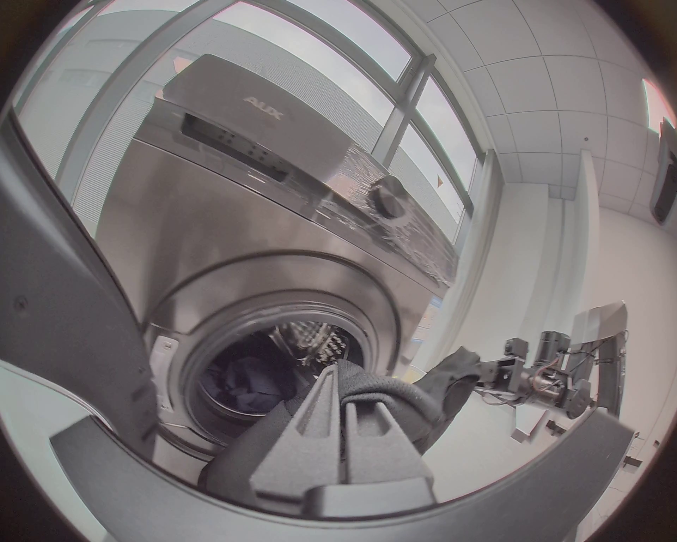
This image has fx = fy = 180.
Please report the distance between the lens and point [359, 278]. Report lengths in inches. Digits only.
10.1

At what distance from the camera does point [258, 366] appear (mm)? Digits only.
426

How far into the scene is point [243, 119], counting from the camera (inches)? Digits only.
5.0

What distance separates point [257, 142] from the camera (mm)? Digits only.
138

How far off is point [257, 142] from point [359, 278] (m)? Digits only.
0.203

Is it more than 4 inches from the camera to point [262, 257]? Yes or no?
Yes

